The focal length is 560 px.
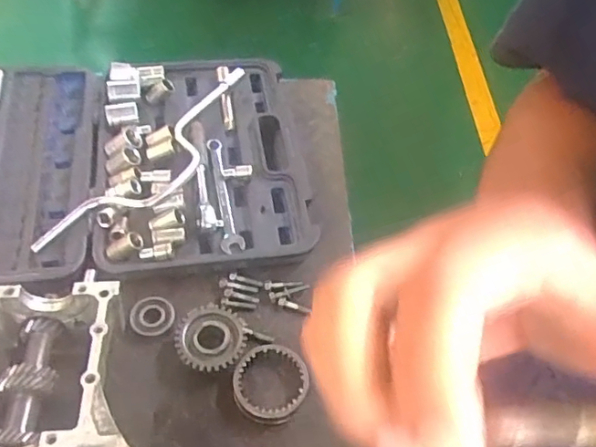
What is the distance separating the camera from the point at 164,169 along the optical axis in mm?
772

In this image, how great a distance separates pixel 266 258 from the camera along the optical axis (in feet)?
2.282

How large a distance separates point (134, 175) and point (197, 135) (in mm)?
110

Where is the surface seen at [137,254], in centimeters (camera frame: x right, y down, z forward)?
(-19.5, 3.8, 67.8)

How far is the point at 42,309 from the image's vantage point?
598mm

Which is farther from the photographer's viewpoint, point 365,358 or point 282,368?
point 282,368

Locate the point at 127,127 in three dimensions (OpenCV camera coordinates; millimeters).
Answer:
(-245, -138, 804)

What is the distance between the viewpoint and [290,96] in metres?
0.881

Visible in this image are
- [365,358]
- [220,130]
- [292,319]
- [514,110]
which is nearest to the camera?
[365,358]

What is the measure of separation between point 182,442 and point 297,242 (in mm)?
263

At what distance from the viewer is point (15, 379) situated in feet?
1.766

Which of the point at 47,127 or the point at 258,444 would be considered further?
the point at 47,127

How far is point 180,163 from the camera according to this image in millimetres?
770

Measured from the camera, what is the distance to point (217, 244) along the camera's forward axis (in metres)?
0.710

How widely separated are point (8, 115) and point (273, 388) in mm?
583

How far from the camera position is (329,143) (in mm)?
854

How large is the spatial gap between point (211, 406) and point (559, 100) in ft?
1.552

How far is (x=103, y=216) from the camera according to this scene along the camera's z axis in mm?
715

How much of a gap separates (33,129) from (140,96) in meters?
0.165

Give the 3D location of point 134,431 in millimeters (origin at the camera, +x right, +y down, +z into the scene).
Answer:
(-173, 220, 594)

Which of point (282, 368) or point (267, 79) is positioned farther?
point (267, 79)

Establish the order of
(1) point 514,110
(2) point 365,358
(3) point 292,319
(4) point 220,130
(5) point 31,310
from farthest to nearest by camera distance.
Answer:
(4) point 220,130 > (3) point 292,319 > (5) point 31,310 > (1) point 514,110 > (2) point 365,358

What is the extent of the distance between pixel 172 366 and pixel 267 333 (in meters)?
0.116
